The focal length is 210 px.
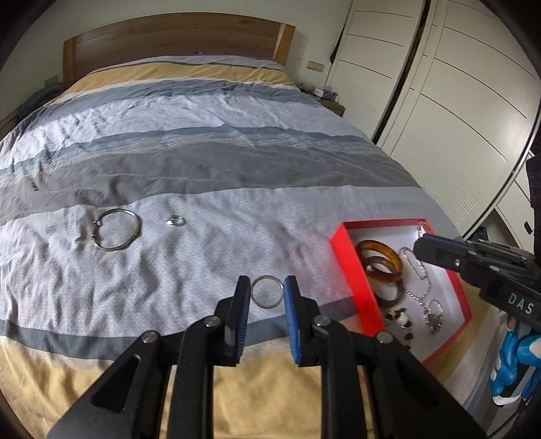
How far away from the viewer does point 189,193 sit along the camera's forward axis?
26.9cm

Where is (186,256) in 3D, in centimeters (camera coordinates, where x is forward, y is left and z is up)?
(21.1, 8.8, -3.1)

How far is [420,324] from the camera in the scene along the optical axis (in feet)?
0.68

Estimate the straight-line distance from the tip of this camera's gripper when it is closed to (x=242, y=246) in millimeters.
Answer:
107

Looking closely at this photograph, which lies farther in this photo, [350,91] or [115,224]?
[350,91]

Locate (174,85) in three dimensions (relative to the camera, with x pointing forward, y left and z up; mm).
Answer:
(683, 407, 618)

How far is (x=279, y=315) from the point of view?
0.620 ft

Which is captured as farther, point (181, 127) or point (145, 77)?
point (145, 77)

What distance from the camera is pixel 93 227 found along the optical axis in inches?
7.80

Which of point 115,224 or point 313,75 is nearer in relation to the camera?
point 115,224

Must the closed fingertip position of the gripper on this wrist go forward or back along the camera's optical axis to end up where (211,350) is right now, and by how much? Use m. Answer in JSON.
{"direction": "back", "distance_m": 0.066}

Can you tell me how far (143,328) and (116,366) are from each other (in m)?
0.13

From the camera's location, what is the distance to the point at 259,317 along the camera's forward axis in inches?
7.27

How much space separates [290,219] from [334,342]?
0.22 meters

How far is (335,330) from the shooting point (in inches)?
2.72

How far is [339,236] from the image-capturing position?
251mm

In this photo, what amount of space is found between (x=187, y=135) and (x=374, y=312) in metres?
0.45

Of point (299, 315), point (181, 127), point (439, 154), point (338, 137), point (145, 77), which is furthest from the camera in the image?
point (439, 154)

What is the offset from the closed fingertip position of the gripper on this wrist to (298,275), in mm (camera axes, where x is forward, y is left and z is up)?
(91, -34, -17)

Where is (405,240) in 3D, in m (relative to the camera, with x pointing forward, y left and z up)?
(0.304, -0.241, -0.023)

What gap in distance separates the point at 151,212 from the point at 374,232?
1.025 feet

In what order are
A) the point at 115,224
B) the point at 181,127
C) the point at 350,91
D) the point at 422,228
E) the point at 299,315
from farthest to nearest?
the point at 350,91, the point at 181,127, the point at 422,228, the point at 115,224, the point at 299,315

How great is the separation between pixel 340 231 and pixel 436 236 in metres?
0.14

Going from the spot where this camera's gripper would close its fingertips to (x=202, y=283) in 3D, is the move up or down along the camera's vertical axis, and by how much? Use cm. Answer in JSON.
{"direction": "down", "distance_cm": 2.1}

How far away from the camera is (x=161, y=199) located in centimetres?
25.1

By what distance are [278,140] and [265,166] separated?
0.13m

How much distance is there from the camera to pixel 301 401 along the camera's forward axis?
13.3 cm
